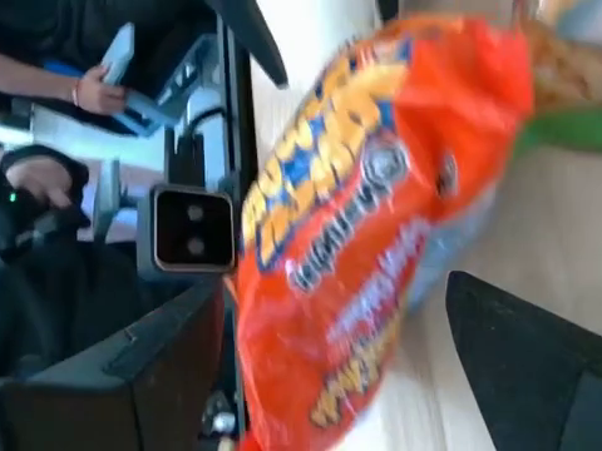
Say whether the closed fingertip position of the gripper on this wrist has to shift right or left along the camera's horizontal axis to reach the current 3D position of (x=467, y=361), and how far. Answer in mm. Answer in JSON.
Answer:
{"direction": "right", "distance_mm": 30}

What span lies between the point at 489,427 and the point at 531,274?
4.7 cm

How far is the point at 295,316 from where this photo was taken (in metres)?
0.109

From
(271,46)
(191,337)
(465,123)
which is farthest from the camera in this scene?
(271,46)

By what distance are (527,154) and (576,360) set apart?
73 millimetres

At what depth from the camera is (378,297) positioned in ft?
0.341

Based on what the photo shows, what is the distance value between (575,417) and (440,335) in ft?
0.230

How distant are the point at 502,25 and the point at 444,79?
0.053 meters

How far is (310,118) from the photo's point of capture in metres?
0.115

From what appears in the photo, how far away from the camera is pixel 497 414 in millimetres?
84

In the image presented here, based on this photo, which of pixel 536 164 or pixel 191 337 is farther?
pixel 536 164

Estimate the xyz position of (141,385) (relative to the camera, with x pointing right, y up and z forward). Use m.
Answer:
(-0.022, -0.022, 0.056)

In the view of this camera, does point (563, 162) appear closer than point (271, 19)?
Yes

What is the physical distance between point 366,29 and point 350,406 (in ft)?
0.485

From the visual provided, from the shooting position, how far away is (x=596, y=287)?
10.2cm

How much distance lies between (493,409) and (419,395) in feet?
0.180

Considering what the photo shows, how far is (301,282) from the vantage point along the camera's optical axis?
10.7cm

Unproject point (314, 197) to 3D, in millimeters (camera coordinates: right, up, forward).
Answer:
(3, 7, 107)

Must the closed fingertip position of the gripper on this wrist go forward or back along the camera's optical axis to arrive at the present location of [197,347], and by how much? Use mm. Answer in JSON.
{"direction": "back", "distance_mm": 33}

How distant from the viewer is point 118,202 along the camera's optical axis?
1.970ft

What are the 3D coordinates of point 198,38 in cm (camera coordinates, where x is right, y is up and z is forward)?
(-25.4, 46.6, 100.3)

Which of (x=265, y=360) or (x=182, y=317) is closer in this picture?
(x=182, y=317)

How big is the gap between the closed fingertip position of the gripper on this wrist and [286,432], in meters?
0.042

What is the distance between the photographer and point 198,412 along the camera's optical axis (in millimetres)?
79

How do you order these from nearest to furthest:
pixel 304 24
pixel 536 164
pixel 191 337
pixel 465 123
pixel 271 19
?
pixel 191 337 < pixel 465 123 < pixel 536 164 < pixel 304 24 < pixel 271 19

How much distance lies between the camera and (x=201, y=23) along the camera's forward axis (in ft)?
3.220

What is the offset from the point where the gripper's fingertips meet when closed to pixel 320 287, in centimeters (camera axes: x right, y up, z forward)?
(-0.4, 0.2, -0.3)
